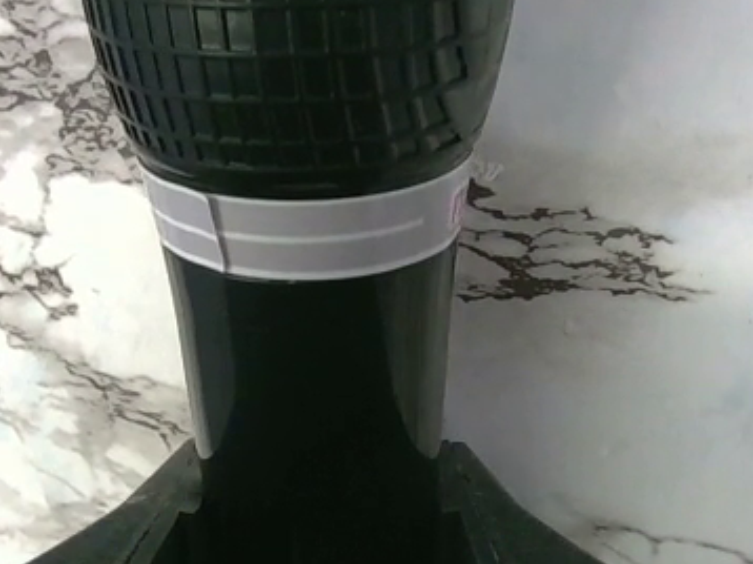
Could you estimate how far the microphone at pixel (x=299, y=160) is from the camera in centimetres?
About 8.3 cm
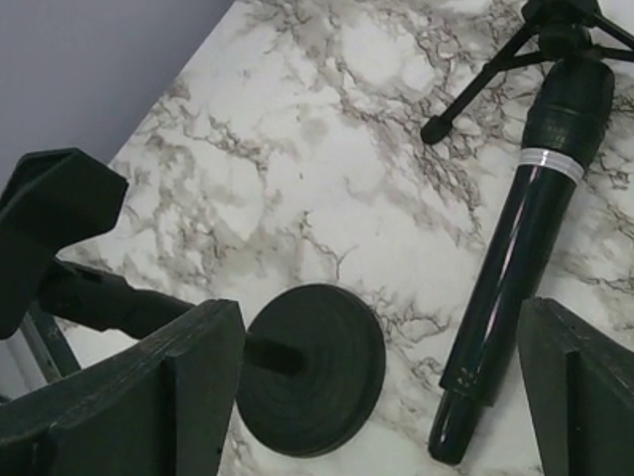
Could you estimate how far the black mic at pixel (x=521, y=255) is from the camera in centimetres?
About 33.3 cm
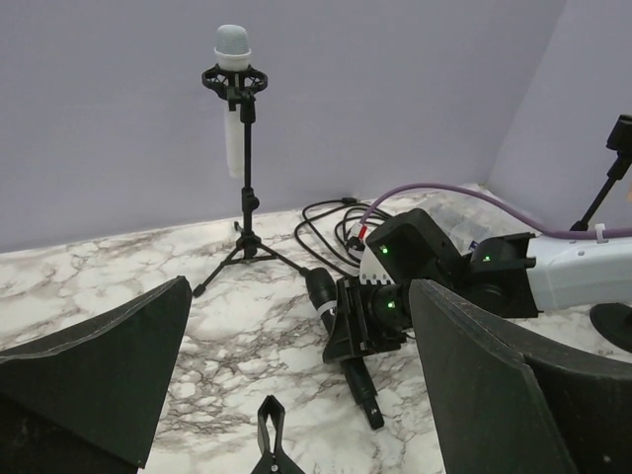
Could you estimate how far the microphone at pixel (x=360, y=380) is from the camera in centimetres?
About 50.0 cm
